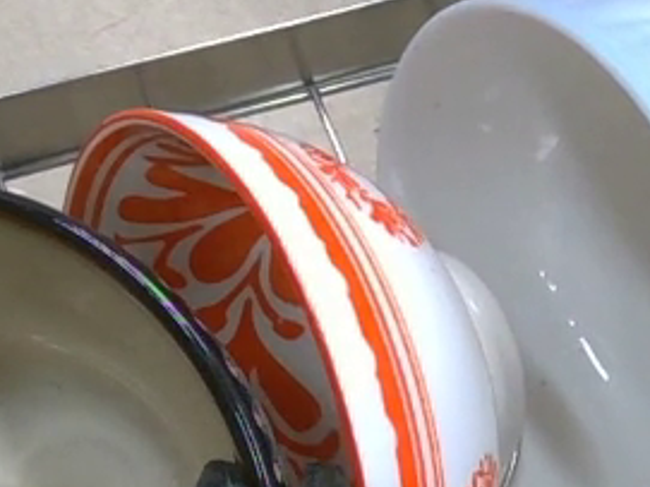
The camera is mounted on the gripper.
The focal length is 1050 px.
### Which is the closer of the two, pixel (255, 10) or pixel (152, 188)?
pixel (152, 188)

### So which is further, pixel (327, 317) or pixel (375, 82)?
pixel (375, 82)

### What is the distance between pixel (444, 313) and pixel (327, 317), measured point to point (centimetres)? Round it. Digits only.
2

### How much larger is the depth of pixel (181, 37) than that of pixel (444, 313) (centimetres)? Round it. Digits only.
16

